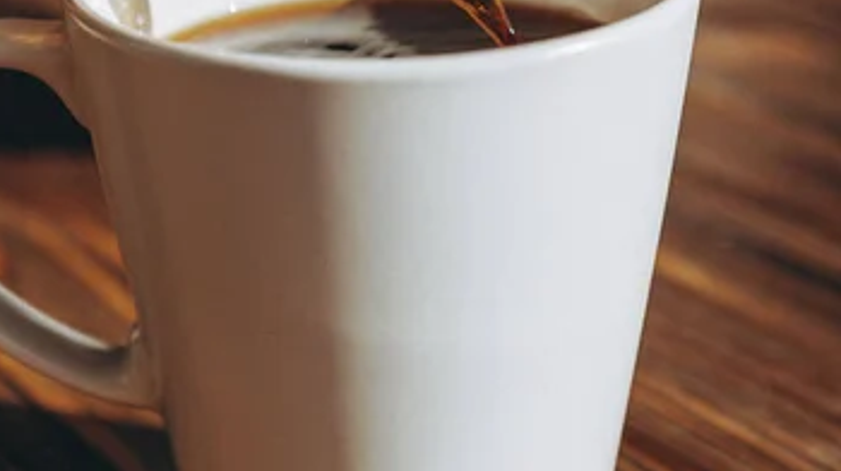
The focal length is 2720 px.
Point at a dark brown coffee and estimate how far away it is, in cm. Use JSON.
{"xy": [376, 30], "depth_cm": 49.0}
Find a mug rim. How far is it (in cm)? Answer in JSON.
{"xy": [400, 63], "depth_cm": 41.1}
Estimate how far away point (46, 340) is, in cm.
46.7
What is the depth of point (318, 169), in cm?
41.6
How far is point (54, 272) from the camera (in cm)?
53.6
